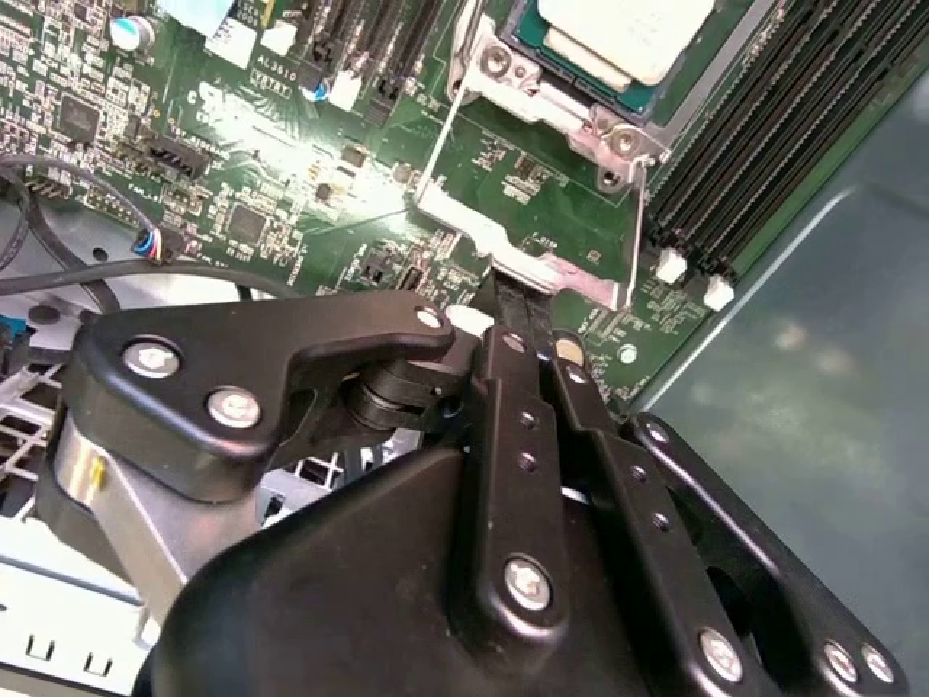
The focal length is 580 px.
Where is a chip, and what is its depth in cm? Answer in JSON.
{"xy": [79, 119], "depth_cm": 18.1}
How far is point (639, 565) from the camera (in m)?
0.075
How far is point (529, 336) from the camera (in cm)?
13.8
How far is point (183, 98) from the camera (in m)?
0.177
